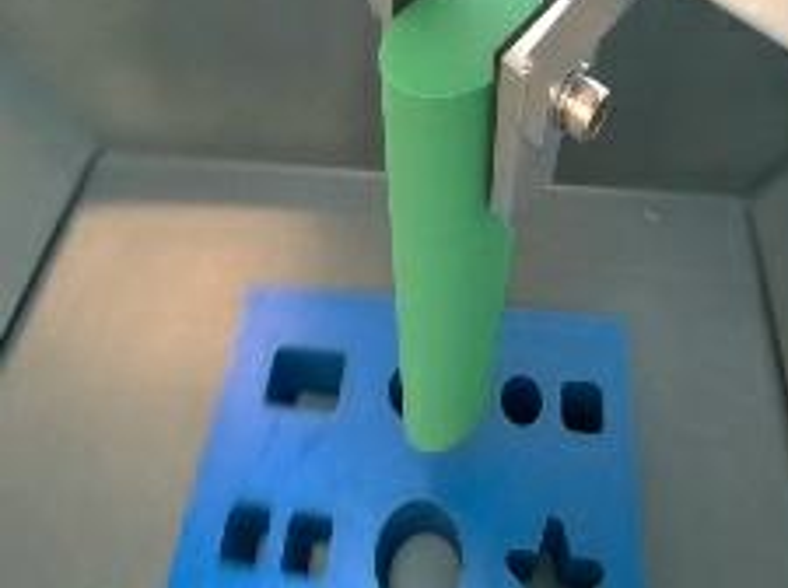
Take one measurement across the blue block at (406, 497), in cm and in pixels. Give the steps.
Real size ~ 22.8 cm
Edges: (194, 497), (635, 497)
Apparent size = 635 - 194 = 441 px
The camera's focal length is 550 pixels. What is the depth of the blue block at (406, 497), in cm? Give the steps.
Depth = focal length * real size / apparent size = 550 * 22.8 / 441 = 28.4 cm
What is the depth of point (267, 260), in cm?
41.4
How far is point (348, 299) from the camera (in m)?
0.336
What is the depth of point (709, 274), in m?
0.392
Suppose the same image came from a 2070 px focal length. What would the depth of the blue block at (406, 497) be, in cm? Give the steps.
Depth = focal length * real size / apparent size = 2070 * 22.8 / 441 = 107.0 cm
